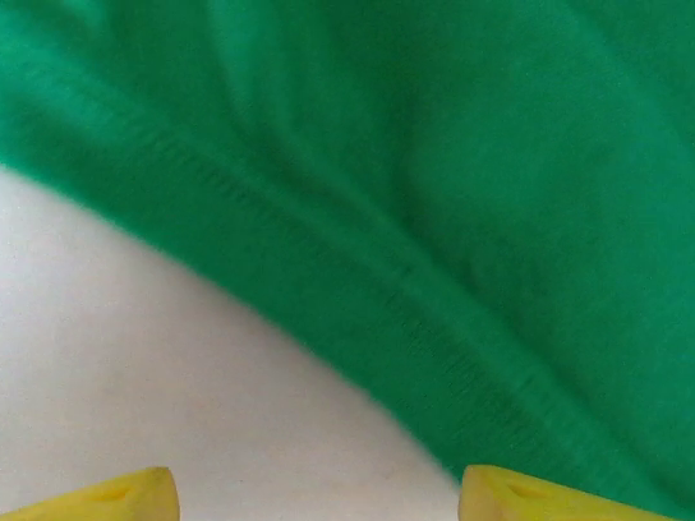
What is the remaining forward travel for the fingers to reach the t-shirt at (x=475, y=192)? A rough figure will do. 5 cm
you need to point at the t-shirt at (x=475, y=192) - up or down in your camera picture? up
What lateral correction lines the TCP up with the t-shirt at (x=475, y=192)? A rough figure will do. 4 cm right
